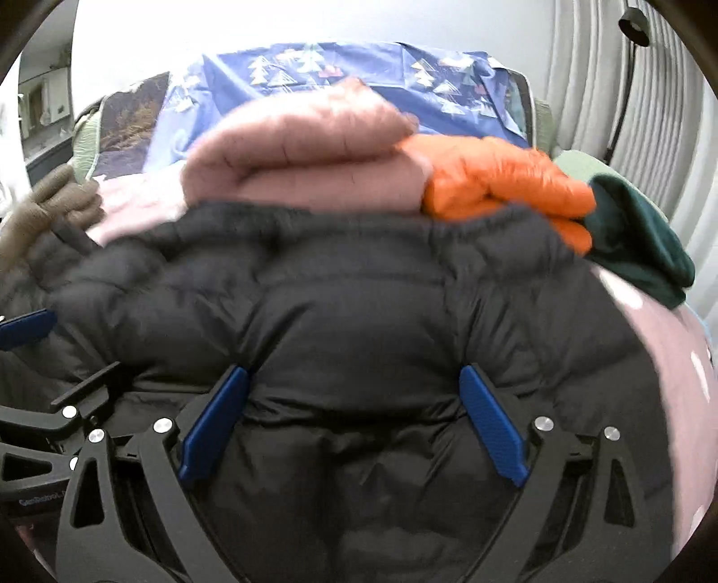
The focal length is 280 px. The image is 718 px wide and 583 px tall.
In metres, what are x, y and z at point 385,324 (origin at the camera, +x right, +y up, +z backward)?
(0.011, -0.011, -0.101)

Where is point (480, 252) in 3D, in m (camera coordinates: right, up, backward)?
(0.066, 0.022, -0.137)

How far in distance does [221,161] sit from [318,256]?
0.137m

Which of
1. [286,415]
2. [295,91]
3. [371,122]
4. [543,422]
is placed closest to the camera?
[543,422]

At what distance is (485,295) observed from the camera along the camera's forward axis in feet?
0.385

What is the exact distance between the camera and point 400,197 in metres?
0.227

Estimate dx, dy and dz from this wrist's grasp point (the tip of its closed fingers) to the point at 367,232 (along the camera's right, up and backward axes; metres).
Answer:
(0.005, 0.068, -0.013)

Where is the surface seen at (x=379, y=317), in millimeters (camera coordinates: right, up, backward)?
(9, -9, -102)

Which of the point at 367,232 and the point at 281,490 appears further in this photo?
the point at 367,232

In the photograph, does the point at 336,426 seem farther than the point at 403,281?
No

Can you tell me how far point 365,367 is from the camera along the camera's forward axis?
9.6 cm

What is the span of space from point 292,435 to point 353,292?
5.8 centimetres

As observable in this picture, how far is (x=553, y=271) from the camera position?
0.126 meters

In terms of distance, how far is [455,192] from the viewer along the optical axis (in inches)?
8.37

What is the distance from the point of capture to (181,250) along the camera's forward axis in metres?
0.136

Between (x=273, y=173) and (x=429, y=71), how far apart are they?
94.1 cm

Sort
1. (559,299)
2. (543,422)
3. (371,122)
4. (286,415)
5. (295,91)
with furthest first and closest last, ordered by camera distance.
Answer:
(295,91)
(371,122)
(559,299)
(286,415)
(543,422)

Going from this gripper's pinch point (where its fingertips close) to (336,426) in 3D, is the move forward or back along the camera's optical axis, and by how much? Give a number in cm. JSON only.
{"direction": "back", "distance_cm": 3.8}

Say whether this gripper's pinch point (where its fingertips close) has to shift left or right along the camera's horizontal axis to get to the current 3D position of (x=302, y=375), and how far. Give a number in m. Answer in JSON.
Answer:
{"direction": "left", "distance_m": 0.020}

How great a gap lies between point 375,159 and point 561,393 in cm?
21.6

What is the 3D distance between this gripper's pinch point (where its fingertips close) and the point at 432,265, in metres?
0.061

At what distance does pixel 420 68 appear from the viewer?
0.735 m

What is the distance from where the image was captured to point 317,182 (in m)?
0.212

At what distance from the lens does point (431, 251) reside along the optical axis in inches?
5.61

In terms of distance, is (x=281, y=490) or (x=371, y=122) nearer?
(x=281, y=490)

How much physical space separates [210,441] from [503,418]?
91mm

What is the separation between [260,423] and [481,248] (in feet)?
0.440
